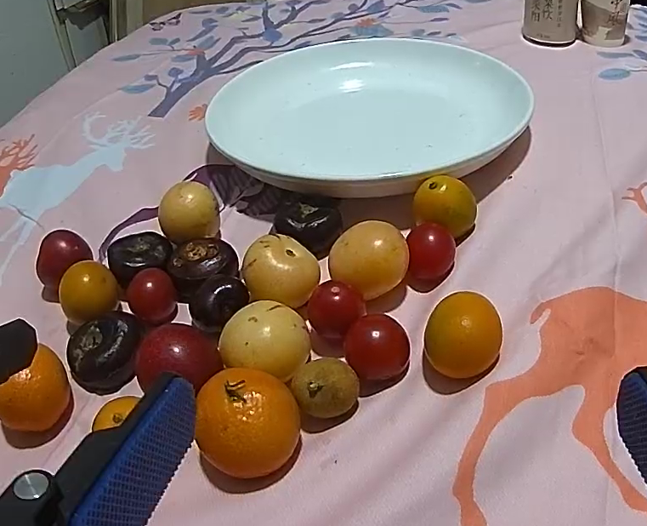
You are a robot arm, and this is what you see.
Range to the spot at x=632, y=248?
Roughly 10.2 inches.
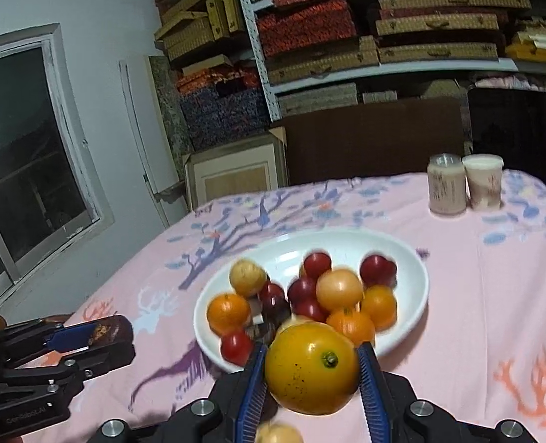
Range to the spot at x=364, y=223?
Roughly 19.4 inches.
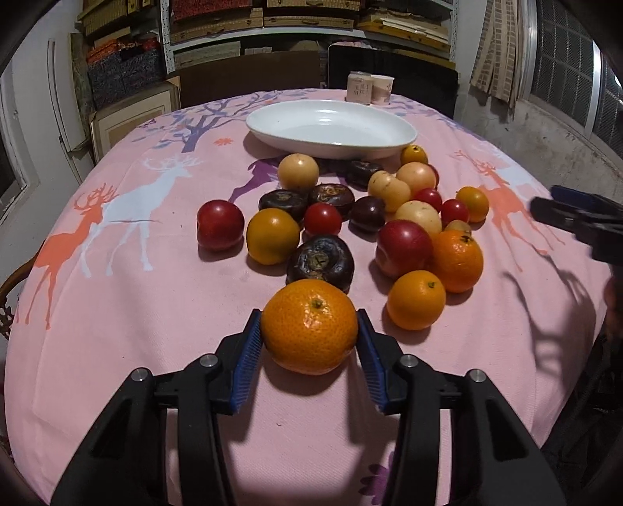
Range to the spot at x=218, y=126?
Roughly 15.1 inches.
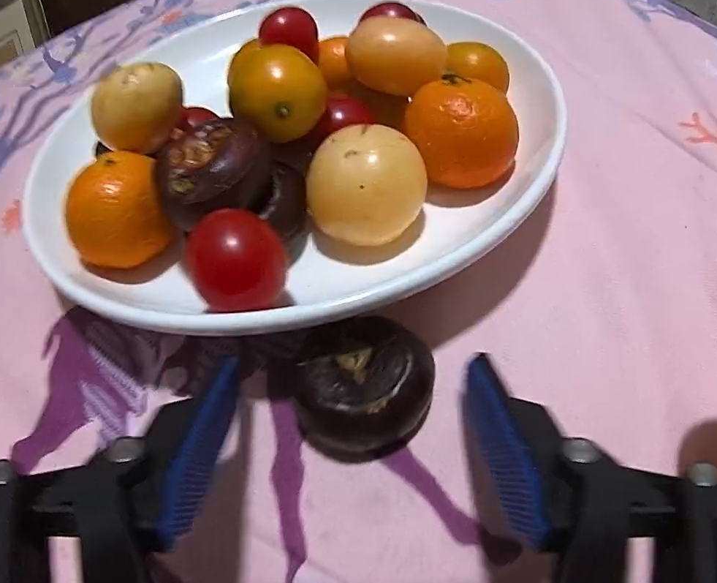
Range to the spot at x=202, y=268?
Roughly 4.5 inches.
